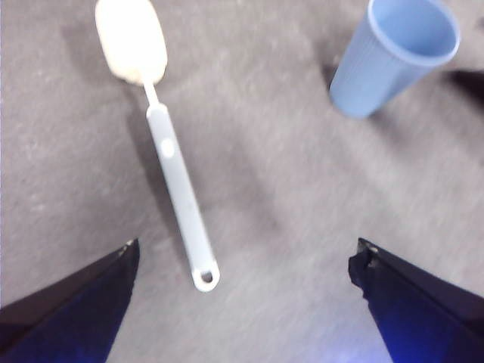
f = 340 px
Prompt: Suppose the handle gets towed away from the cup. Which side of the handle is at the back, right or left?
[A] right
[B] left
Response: A

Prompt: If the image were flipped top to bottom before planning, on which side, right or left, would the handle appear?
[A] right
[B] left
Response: B

